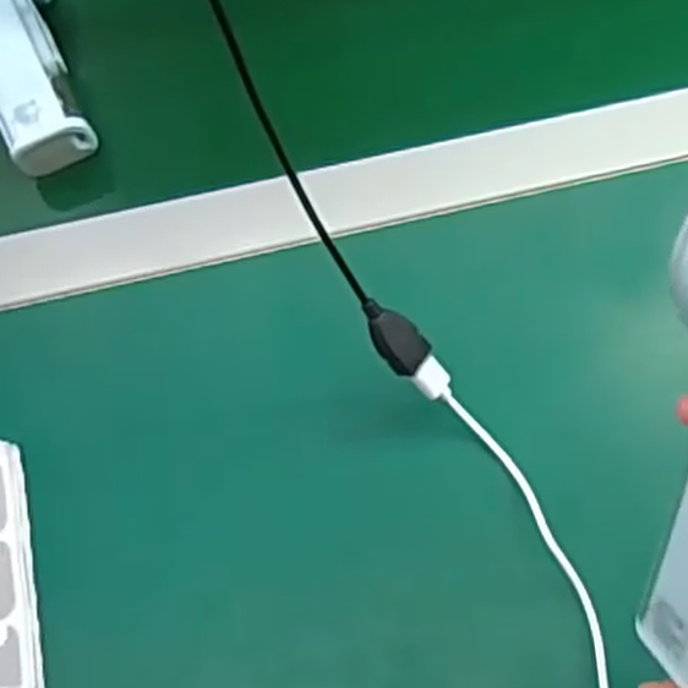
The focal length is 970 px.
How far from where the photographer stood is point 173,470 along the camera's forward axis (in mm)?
449

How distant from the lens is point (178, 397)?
1.523 ft

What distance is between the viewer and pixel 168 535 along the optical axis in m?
0.44

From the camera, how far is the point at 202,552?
16.95 inches

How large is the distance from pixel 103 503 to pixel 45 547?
0.097ft

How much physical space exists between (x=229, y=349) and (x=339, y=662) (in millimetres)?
157

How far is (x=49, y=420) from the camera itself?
1.510ft

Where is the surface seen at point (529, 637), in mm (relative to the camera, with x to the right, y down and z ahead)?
(75, 119, 383)

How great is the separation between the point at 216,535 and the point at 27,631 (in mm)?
85

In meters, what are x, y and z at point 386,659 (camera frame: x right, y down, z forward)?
(0.018, 0.129, 0.393)

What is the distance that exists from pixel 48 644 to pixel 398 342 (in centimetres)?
19.3

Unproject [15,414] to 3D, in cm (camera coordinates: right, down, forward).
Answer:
(-14.9, 3.3, 46.2)

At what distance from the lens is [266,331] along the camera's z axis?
0.47 meters

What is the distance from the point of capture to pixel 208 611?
16.52 inches

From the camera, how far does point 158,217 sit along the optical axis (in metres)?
0.50

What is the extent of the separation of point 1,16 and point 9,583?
293mm

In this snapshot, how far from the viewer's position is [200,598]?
16.62 inches
